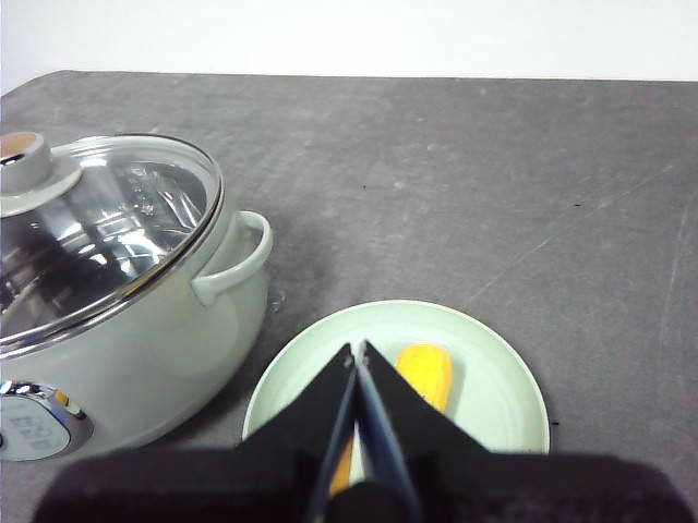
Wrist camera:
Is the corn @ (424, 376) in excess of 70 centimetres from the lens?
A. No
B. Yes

A

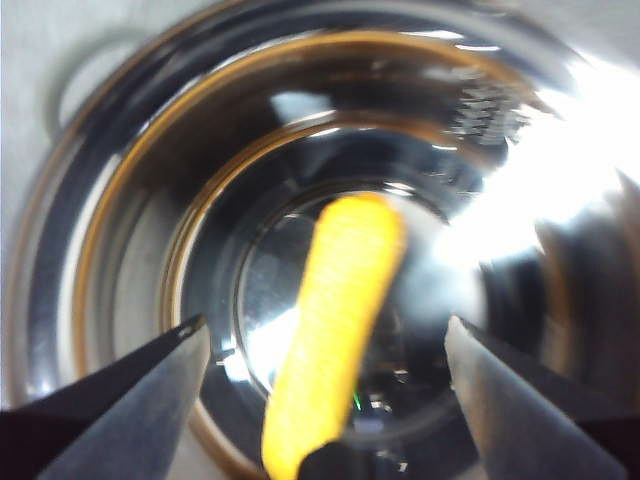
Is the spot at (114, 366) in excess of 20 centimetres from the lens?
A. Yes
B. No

B

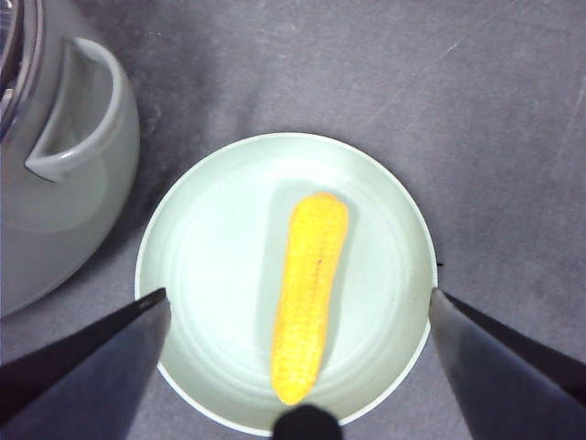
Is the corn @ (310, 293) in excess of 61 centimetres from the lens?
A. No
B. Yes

A

